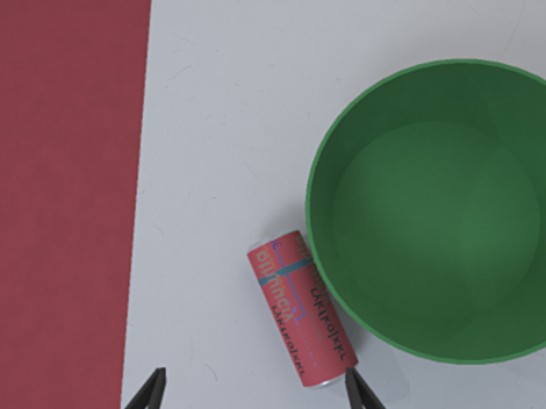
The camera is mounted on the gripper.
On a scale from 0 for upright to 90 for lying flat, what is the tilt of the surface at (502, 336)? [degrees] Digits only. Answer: 7
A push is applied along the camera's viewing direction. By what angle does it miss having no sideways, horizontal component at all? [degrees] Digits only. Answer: 11
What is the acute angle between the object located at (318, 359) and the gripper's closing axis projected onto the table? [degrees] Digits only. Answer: 65
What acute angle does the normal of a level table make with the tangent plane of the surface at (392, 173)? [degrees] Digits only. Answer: 90
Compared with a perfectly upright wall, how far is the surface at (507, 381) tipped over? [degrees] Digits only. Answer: 90
